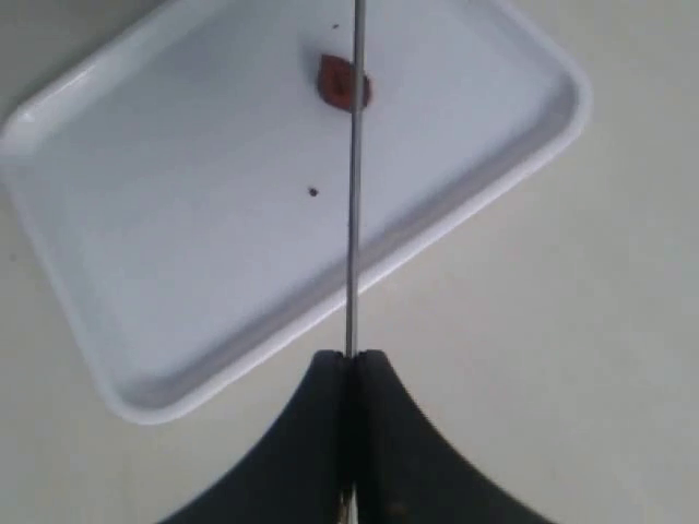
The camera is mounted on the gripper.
Kindly provide the distance between the point at (76, 235) and the point at (678, 311). (Unit: metres)
0.273

How far into the scene is the point at (333, 230), counting from the camera in metres?
0.245

I want to know how far the tray at (218, 218) is from the camera. (Unit: metres)
0.258

